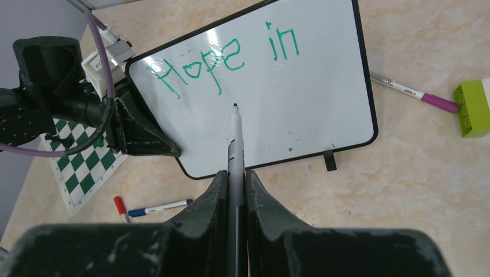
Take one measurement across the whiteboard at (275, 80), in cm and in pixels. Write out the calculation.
Real span ≈ 29.4 cm
Opposite edges: (148, 106), (366, 63)
Apparent span = √((366 - 148)² + (106 - 63)²) = 222 px
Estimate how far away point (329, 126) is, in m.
0.328
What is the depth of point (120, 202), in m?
0.495
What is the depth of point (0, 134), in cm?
30.1
